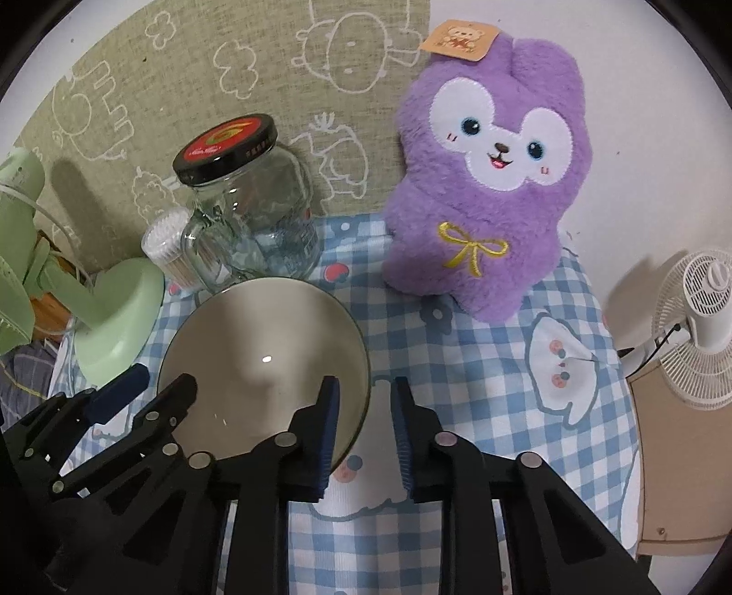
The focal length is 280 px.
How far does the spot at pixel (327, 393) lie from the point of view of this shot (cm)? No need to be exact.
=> 11 cm
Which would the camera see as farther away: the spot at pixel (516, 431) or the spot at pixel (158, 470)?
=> The spot at pixel (516, 431)
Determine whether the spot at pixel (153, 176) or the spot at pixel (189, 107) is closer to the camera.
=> The spot at pixel (189, 107)
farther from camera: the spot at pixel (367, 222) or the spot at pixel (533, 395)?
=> The spot at pixel (367, 222)
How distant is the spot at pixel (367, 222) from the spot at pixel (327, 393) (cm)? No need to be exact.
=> 21 cm
